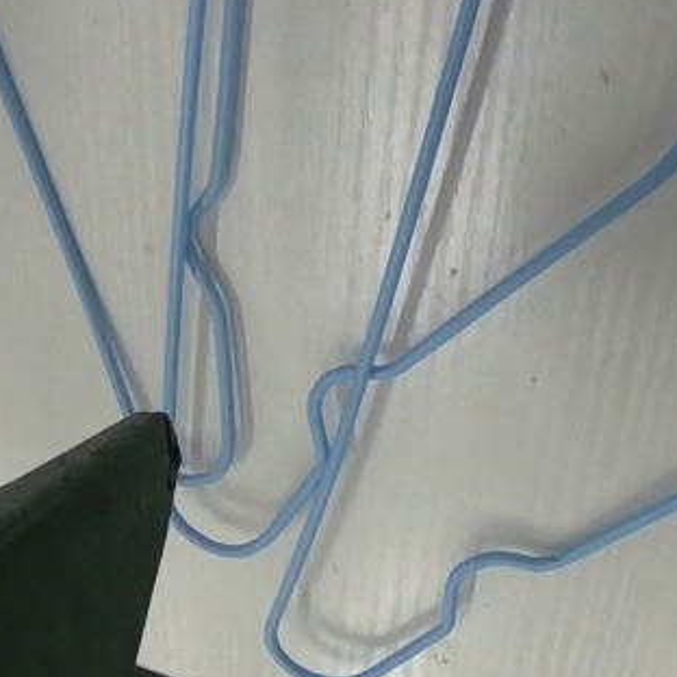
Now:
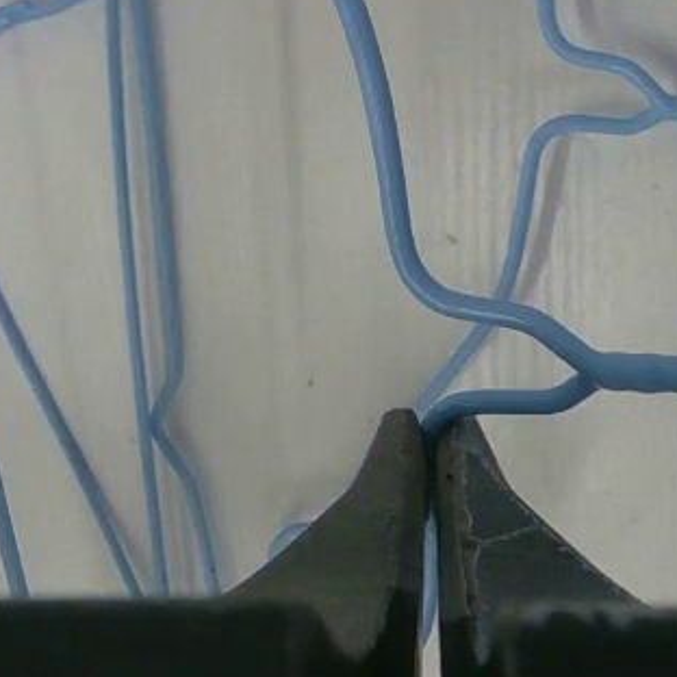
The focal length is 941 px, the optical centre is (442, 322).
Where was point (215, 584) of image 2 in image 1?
[232, 431]
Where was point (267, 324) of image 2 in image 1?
[358, 144]
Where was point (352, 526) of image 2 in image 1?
on the gripper
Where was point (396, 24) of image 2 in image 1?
out of view
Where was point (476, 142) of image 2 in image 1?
out of view
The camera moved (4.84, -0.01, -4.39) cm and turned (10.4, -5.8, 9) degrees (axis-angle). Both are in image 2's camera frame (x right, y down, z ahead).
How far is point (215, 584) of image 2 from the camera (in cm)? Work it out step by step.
In image 1: (232, 431)
Lens distortion: small
With the camera's turn undone = (232, 431) rotated by (-10.4, 5.8, -9) degrees = (357, 631)
Shift in x = 357 - 215 = 142 px
Pixels from centre = 357 - 442 = -85 px
Depth = (focal length · move right - pixels from centre · move ahead) / shift = (941 · 4.84 - (-85) · (-4.39)) / 142 = (4554.44 - 373.15) / 142 = 4181.29 / 142 = 29.4 cm
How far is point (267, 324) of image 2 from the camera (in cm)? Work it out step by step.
In image 1: (358, 144)
Lens distortion: small
With the camera's turn undone = (358, 144) rotated by (-10.4, 5.8, -9) degrees = (441, 324)
Shift in x = 441 - 267 = 174 px
Pixels from centre = 441 - 442 = -1 px
Depth = (focal length · move right - pixels from centre · move ahead) / shift = (941 · 4.84 - (-1) · (-4.39)) / 174 = (4554.44 - 4.39) / 174 = 4550.05 / 174 = 26.1 cm
